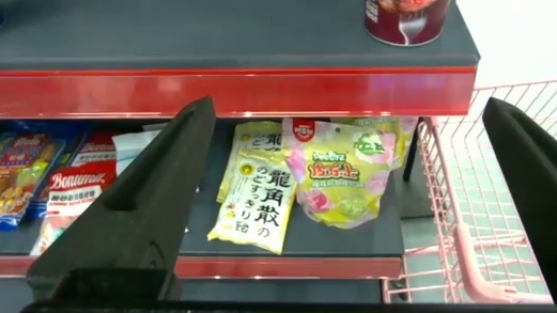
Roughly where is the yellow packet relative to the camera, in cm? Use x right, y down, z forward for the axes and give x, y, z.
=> (-11.2, 16.4, 60.9)
